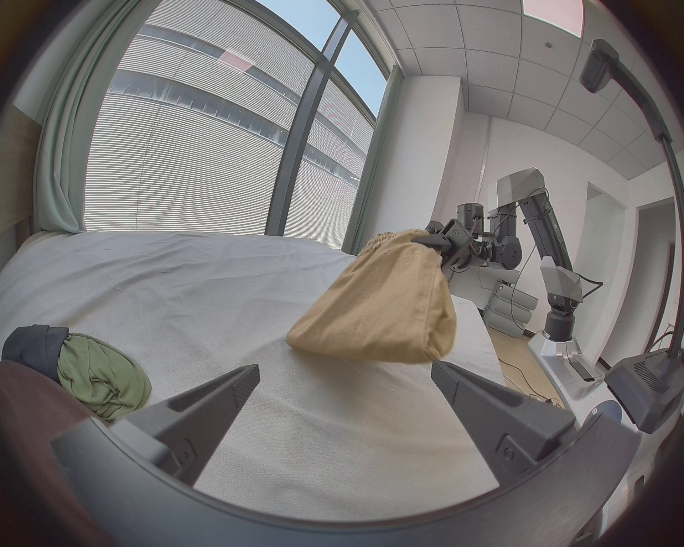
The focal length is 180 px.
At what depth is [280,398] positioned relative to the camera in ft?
0.678

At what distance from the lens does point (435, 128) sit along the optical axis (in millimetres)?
1655

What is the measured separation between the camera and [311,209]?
1.694 m

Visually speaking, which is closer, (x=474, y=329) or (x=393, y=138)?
(x=474, y=329)

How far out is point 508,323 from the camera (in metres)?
1.751

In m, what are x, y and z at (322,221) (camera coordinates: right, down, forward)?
(-0.200, -0.539, 1.864)

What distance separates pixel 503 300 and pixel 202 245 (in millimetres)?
2846

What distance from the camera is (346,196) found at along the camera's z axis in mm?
2016

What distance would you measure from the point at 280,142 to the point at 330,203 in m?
0.784

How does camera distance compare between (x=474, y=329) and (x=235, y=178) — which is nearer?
(x=474, y=329)

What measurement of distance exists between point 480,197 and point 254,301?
2.940 meters

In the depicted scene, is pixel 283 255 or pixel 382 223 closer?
pixel 283 255

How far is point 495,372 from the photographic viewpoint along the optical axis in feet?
1.181

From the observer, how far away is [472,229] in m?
0.304

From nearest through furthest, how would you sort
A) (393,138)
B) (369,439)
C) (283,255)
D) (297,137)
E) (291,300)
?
(369,439), (291,300), (283,255), (297,137), (393,138)

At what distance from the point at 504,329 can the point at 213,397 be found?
2794mm

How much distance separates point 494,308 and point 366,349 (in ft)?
8.296

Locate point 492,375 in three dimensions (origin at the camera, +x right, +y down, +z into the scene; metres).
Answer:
(0.378, 0.256, 0.344)

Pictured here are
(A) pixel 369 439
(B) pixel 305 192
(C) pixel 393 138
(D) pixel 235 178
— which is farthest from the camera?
(C) pixel 393 138

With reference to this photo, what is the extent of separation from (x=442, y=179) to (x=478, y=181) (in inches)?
32.25

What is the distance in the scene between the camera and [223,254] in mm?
662

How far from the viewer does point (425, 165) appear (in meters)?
1.796

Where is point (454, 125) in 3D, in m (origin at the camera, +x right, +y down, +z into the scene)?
(1.319, -1.741, 1.584)
